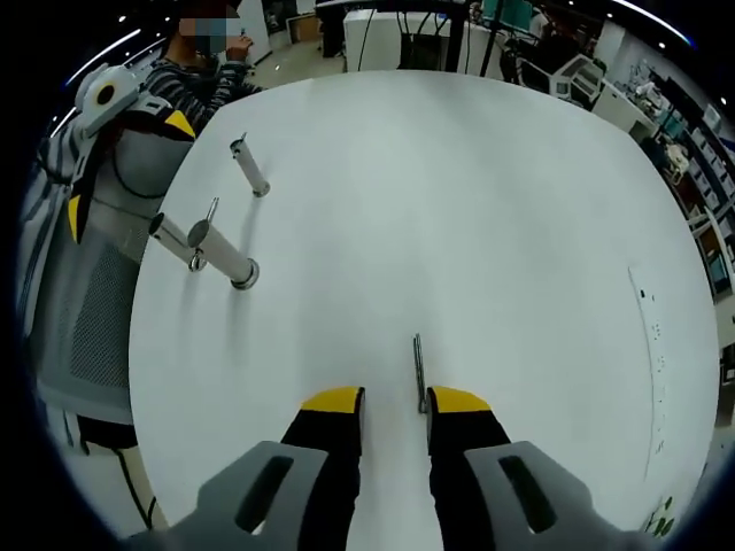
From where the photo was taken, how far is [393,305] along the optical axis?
16.0 centimetres

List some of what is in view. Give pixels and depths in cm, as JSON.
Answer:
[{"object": "loose cotter pin", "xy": [418, 365], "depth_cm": 14.4}]

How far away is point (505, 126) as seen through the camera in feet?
0.83

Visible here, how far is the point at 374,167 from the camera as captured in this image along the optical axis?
0.21m

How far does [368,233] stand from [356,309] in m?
0.06

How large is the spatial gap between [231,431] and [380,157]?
267 mm

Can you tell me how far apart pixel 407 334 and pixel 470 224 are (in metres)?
0.10

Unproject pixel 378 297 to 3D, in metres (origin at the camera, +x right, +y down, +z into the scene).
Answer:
(-0.003, 0.011, 0.162)

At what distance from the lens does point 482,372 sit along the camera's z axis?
5.60 inches

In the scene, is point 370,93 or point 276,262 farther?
point 370,93

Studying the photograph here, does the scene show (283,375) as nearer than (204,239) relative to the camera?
No

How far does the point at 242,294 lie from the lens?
16.3 centimetres

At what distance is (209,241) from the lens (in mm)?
112

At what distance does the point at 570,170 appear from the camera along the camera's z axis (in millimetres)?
227

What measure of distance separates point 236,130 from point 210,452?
1.281 feet

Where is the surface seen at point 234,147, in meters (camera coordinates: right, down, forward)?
(-0.116, -0.104, 0.143)

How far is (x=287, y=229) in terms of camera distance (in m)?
0.18

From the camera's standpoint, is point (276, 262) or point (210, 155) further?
point (210, 155)
